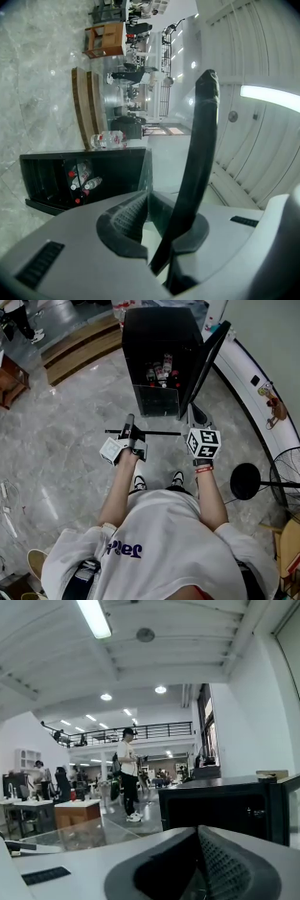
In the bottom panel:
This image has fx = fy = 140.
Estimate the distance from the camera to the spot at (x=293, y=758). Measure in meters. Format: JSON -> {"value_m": 0.89}
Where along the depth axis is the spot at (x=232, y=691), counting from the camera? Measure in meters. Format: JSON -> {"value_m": 2.26}
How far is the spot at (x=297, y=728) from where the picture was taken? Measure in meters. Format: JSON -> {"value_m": 0.90}
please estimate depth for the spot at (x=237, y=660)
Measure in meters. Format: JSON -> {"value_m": 1.89}
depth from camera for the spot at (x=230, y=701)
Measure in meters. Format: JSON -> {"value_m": 2.40}
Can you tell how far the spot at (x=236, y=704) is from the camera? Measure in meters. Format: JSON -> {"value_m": 2.15}
